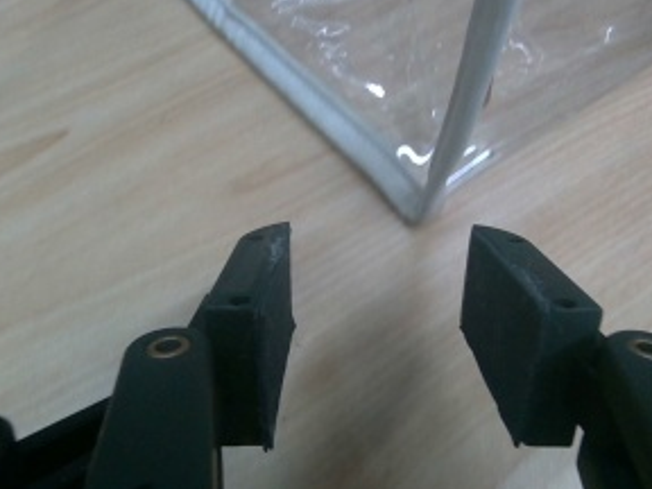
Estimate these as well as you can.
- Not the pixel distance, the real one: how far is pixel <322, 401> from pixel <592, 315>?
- Just about 6.9 cm.
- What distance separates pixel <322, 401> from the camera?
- 11.9 cm or so.
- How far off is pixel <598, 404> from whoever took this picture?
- The camera is 6.8 cm from pixel <598, 404>.
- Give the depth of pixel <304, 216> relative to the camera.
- 14.4 cm.
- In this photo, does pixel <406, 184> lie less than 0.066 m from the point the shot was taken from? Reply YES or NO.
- NO
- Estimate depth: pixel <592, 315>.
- It's about 6.9 cm away.
